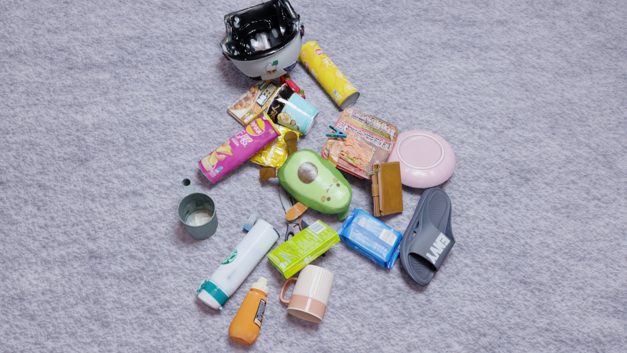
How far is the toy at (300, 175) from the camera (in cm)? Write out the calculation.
Opposite edges: (271, 167), (339, 220)
Actual size across the view ≈ 21.2 cm
Size in the image = √((339 - 271)² + (220 - 167)²) = 86 px
Focal length ≈ 450 px
Distance from the camera = focal length · actual size / size in the image = 450 · 21.2 / 86 = 110.9 cm
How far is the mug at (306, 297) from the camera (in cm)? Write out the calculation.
Opposite edges: (313, 264), (298, 317)
Actual size across the view ≈ 12.4 cm
Size in the image = √((313 - 298)² + (317 - 264)²) = 55 px
Distance from the camera = focal length · actual size / size in the image = 450 · 12.4 / 55 = 101.5 cm
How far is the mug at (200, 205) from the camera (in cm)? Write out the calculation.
Opposite edges: (187, 178), (201, 239)
Actual size across the view ≈ 14.8 cm
Size in the image = √((201 - 187)² + (239 - 178)²) = 63 px
Distance from the camera = focal length · actual size / size in the image = 450 · 14.8 / 63 = 105.7 cm
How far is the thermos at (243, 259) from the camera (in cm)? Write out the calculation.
Opposite edges: (270, 224), (205, 304)
Actual size across the view ≈ 23.5 cm
Size in the image = √((270 - 205)² + (304 - 224)²) = 103 px
Distance from the camera = focal length · actual size / size in the image = 450 · 23.5 / 103 = 102.7 cm
